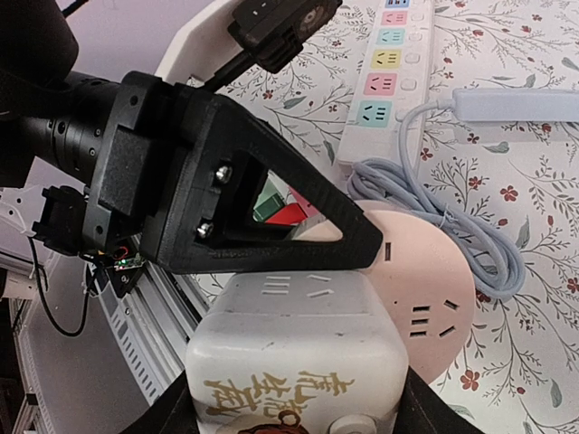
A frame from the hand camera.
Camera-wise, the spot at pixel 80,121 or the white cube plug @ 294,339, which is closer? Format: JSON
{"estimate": "white cube plug @ 294,339"}
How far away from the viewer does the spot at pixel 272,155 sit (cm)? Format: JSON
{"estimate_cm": 10.2}
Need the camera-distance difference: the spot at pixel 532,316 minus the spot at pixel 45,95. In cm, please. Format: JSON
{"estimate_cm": 9.7}
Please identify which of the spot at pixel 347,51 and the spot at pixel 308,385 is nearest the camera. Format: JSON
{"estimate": "spot at pixel 308,385"}
